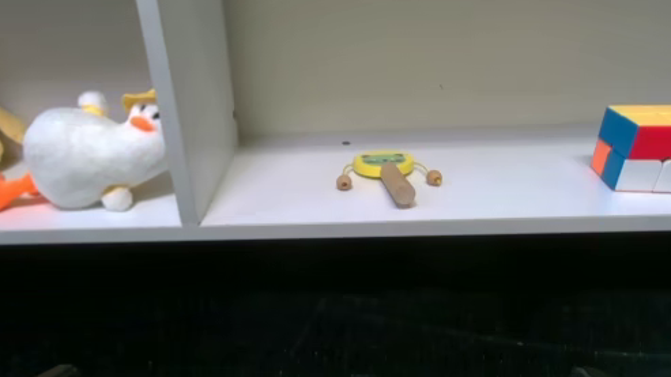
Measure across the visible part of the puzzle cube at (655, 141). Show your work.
Real size ≈ 6.5 cm
Edge pixels: (654, 190), (657, 105)
Apparent size = √((657 − 654)² + (190 − 105)²) = 85 px
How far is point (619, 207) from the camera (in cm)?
30.8
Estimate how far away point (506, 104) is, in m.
0.466
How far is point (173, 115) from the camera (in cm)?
27.2
